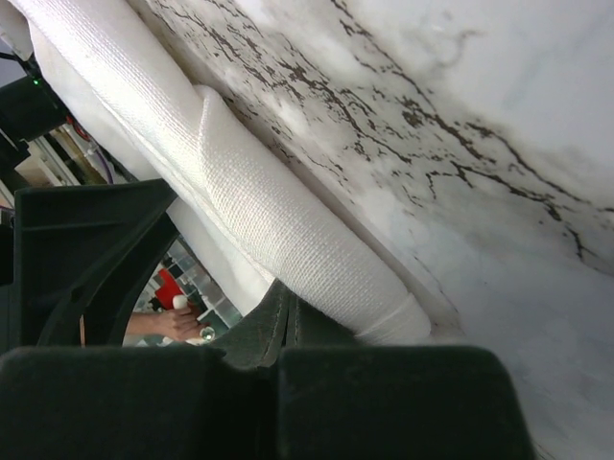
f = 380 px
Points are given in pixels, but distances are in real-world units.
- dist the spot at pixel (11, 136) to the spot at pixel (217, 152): 45.6 cm.
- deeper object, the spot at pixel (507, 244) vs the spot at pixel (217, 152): The spot at pixel (217, 152).
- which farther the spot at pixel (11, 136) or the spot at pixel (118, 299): The spot at pixel (11, 136).
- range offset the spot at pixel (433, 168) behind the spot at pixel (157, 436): 3.2 cm.
